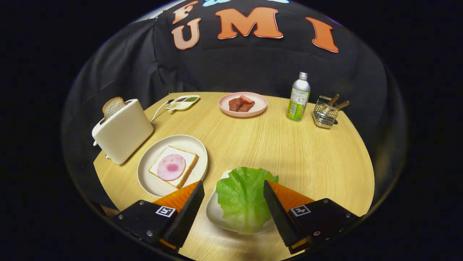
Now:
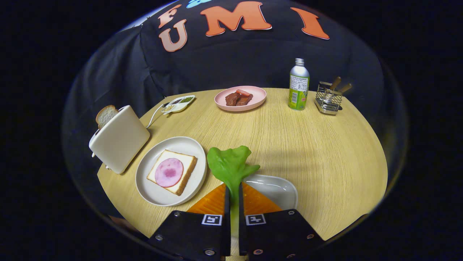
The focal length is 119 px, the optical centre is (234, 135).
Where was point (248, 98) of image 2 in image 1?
[250, 105]
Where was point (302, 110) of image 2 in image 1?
[299, 122]
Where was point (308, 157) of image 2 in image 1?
[298, 165]
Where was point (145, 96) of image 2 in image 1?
[150, 90]
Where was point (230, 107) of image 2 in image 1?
[232, 112]
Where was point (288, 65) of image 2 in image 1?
[292, 76]
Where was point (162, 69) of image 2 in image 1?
[170, 65]
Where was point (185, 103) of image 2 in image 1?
[189, 103]
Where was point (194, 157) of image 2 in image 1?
[196, 155]
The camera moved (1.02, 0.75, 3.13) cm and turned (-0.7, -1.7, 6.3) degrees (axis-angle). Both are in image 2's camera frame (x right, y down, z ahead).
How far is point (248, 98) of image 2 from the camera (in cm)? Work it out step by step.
Match in image 1: (250, 105)
Lens distortion: too large to triangulate
Estimated depth ≈ 42.4 cm
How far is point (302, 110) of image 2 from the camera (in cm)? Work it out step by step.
Match in image 1: (299, 122)
Lens distortion: too large to triangulate
Estimated depth ≈ 33.6 cm
